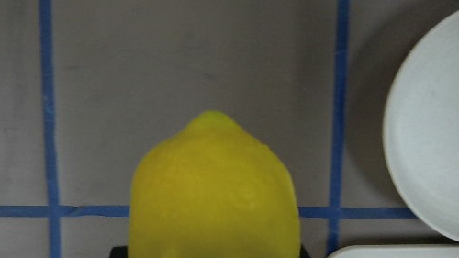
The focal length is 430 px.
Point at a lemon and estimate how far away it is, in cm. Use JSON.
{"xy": [214, 242], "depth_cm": 11.8}
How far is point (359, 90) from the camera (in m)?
0.350
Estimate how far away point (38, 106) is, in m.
0.346
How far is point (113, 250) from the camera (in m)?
0.153
